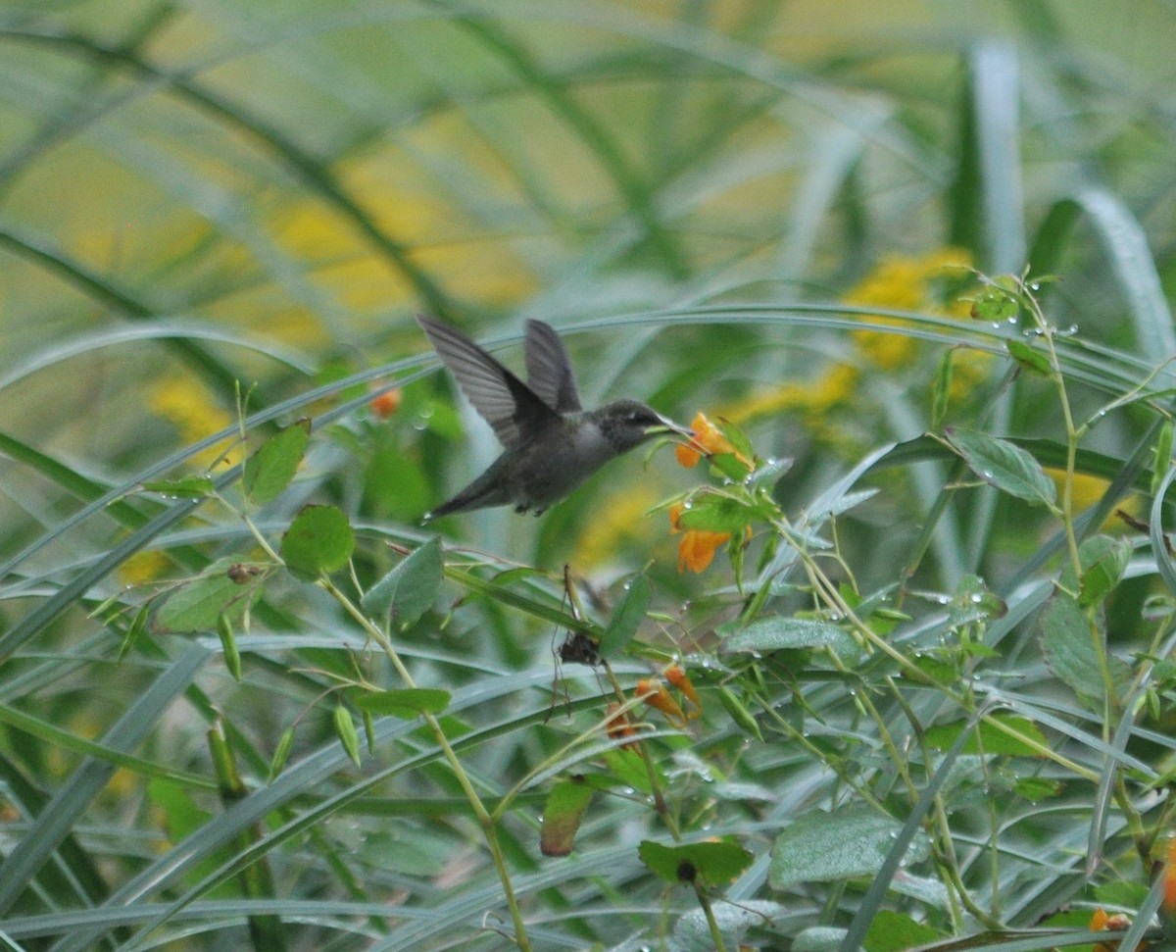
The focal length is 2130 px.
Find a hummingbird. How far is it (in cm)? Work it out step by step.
Location: (536, 423)
Endpoints: (416, 319), (605, 463)
Span in pixels = √((605 - 416)² + (463 - 319)²) = 238 px
Real span ≈ 6.2 cm
Distance = focal length · real span / span in pixels = 2130 · 6.2 / 238 = 55.5 cm
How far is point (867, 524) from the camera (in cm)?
69.4
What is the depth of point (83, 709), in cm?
65.6
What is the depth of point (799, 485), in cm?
71.2
